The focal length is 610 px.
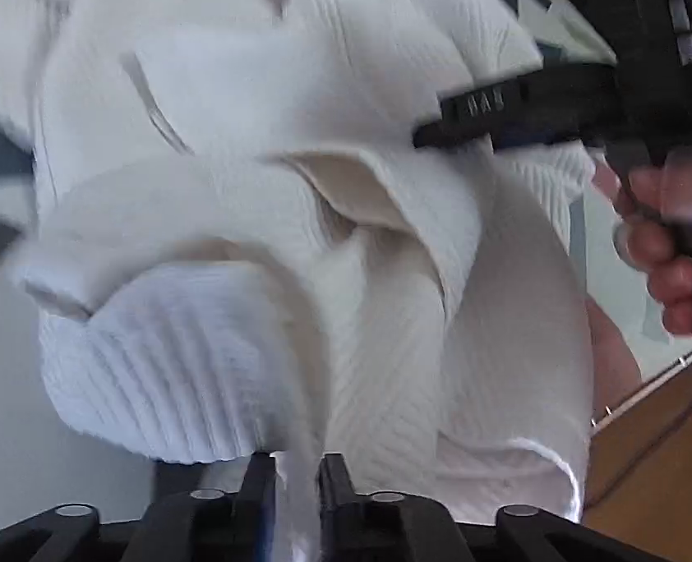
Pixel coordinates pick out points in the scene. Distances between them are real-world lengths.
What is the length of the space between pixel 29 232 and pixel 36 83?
3.28 inches

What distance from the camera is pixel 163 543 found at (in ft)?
0.262

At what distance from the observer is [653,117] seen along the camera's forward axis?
0.208 metres

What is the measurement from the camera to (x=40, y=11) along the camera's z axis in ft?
0.912

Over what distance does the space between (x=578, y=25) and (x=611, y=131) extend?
56.9 cm

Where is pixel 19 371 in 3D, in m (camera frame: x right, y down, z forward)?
(-0.112, 0.030, 0.188)

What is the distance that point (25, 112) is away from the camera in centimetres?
24.2

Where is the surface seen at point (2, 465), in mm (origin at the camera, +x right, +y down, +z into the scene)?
(-110, 59, 169)

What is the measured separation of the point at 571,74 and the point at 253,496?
0.198 meters

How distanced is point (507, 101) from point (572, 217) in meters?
0.215

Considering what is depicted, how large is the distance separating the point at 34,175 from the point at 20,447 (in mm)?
118

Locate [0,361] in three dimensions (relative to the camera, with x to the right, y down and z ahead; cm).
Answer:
(-11.9, 2.7, 18.6)

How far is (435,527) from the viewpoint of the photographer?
0.090 meters

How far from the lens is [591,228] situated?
16.69 inches

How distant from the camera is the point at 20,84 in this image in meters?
0.250

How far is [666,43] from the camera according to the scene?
19.3 centimetres

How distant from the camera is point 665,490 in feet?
4.837
